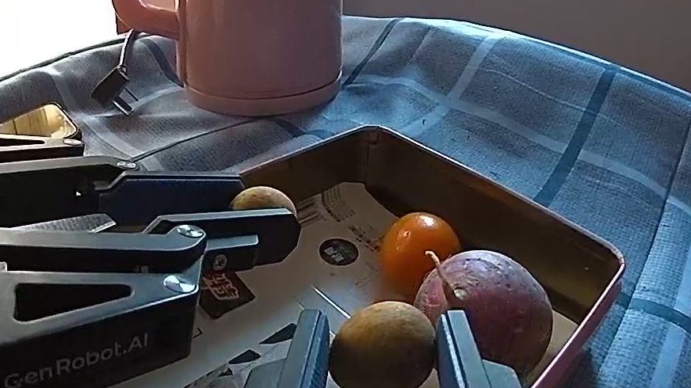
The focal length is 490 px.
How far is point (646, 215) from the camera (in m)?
0.271
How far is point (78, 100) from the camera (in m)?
0.346
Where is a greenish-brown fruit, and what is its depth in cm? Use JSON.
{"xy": [383, 348], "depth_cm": 11.6}
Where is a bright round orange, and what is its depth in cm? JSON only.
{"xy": [405, 262], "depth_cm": 20.1}
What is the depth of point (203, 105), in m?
0.363
